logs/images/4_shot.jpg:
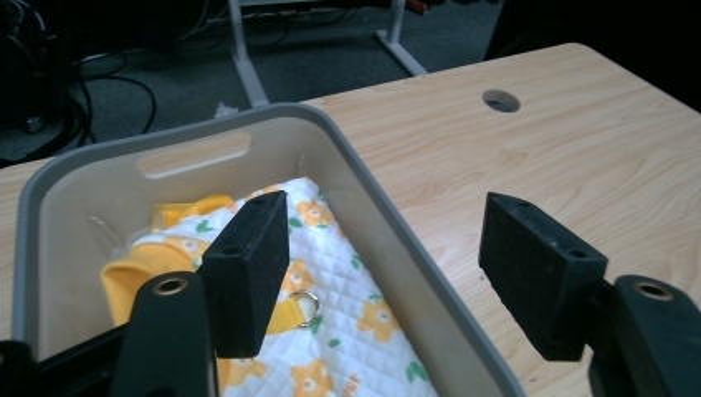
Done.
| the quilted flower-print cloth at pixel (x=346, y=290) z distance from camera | 240 mm |
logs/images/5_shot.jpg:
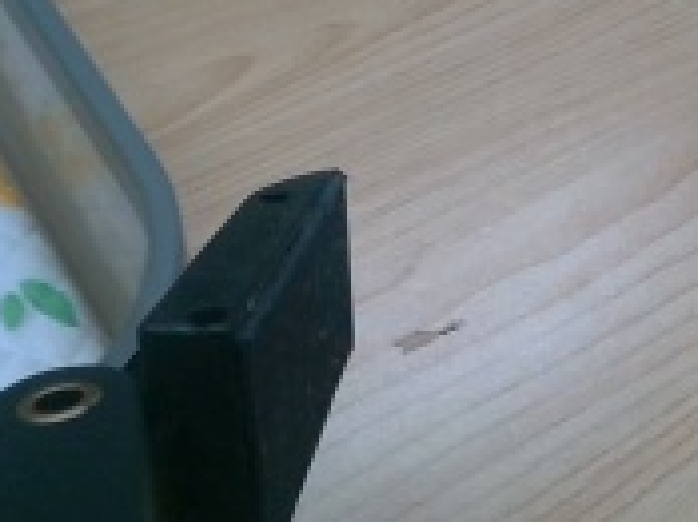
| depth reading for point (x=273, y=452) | 78 mm |
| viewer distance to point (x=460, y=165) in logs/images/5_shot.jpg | 260 mm |
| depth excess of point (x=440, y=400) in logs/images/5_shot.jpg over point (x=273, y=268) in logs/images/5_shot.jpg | 136 mm |
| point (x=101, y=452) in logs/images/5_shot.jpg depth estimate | 66 mm |
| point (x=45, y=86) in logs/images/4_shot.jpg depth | 1207 mm |
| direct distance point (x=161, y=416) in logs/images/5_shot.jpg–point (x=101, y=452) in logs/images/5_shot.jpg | 9 mm |
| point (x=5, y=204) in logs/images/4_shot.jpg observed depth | 295 mm |
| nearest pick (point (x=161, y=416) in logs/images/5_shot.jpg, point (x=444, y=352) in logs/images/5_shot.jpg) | point (x=161, y=416) in logs/images/5_shot.jpg |
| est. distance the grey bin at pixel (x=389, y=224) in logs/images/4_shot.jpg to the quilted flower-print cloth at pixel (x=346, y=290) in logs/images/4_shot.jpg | 55 mm |
